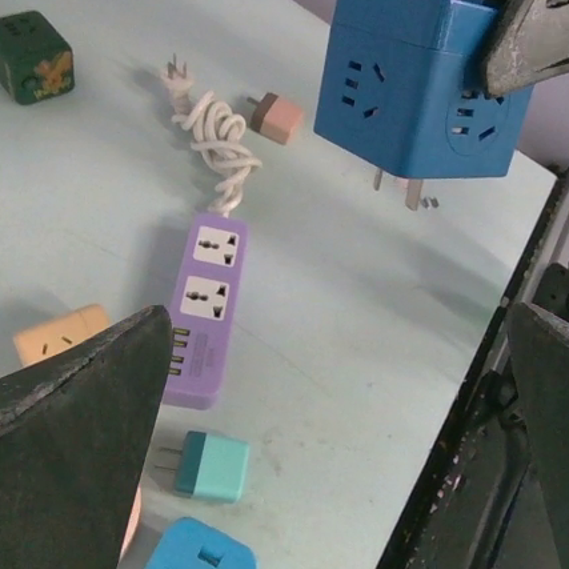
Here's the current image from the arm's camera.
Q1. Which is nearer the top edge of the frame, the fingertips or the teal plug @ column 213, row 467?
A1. The fingertips

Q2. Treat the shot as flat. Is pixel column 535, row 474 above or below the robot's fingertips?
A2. Below

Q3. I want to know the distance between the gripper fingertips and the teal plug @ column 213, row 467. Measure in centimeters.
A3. Approx. 28.6 cm

